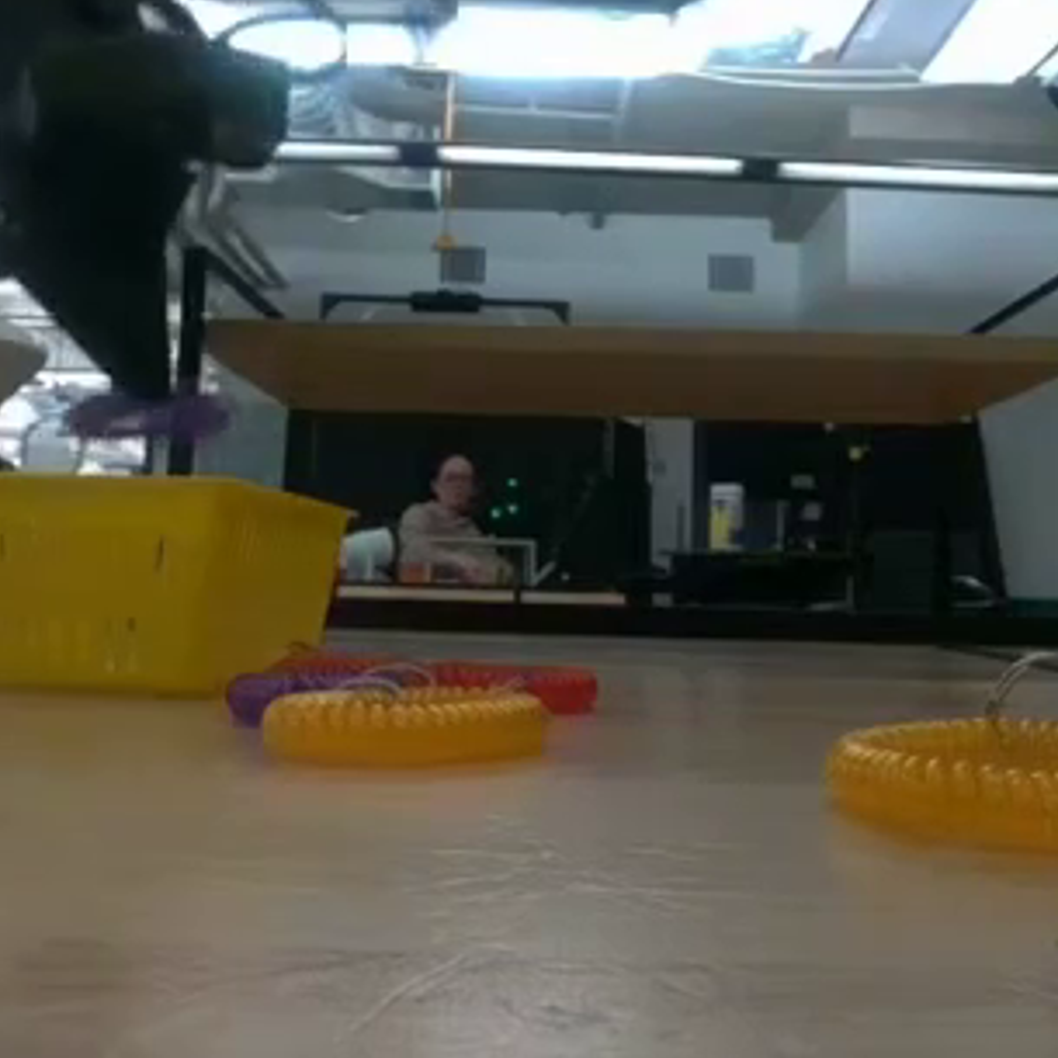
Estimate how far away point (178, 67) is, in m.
0.340
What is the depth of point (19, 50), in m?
0.384
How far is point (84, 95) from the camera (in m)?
0.325
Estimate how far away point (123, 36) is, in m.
0.333
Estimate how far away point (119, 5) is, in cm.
40.4
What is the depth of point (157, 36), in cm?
33.8
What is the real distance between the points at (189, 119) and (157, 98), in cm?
10.0
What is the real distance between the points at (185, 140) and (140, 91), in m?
0.119
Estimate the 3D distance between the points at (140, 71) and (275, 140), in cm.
11.7
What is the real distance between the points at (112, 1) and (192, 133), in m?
0.055
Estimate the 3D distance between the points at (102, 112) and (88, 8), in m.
0.094
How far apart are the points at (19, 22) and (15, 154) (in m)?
0.044
